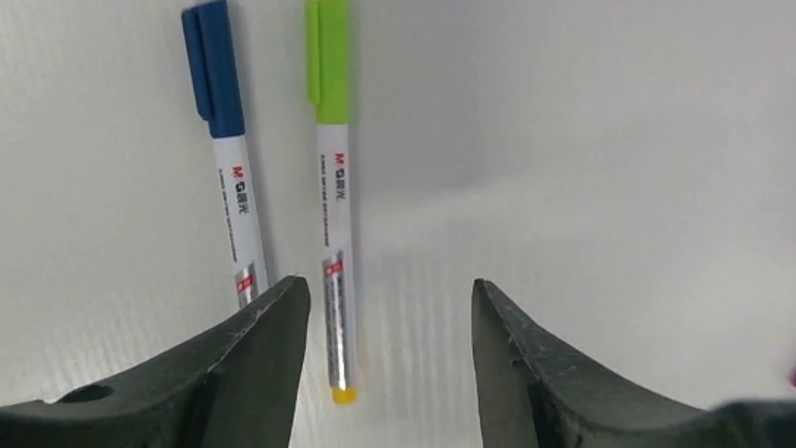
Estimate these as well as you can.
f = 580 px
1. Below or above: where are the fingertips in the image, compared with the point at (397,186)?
below
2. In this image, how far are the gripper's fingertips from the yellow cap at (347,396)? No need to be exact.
76 mm
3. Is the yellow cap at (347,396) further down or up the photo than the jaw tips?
down
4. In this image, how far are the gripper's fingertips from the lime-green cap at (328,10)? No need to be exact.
93 mm
